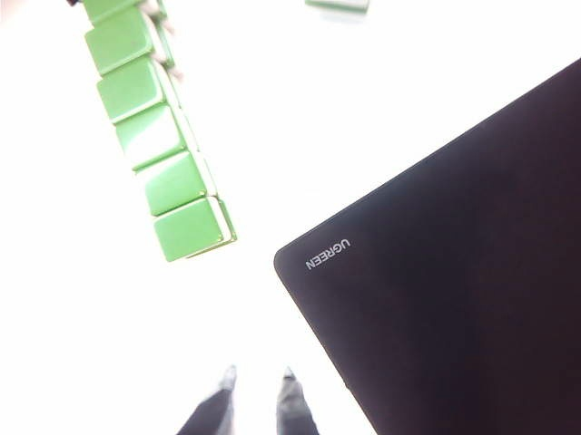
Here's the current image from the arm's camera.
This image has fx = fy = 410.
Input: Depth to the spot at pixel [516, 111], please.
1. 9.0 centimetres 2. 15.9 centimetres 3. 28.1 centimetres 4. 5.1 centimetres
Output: 3
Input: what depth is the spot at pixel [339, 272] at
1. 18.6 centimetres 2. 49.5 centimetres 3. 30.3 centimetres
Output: 3
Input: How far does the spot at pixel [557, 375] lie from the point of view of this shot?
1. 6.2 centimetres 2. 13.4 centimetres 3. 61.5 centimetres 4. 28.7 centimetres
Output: 4
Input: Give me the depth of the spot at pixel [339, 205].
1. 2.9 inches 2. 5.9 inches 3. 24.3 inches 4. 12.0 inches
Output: 4
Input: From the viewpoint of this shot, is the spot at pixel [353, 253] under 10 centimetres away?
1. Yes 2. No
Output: 2
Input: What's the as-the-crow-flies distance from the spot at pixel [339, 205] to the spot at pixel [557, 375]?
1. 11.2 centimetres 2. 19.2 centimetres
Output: 2
